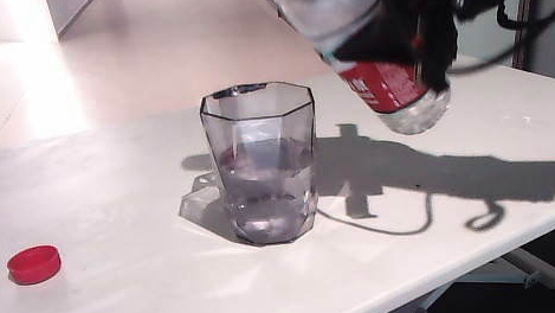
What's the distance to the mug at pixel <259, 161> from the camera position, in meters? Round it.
About 0.37 meters
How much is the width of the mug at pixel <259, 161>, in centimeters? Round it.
About 7 centimeters
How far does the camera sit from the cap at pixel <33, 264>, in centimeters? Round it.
About 38 centimeters
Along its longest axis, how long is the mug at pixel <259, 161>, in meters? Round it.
About 0.12 meters
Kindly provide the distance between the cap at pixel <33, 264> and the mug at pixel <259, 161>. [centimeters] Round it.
About 17 centimeters
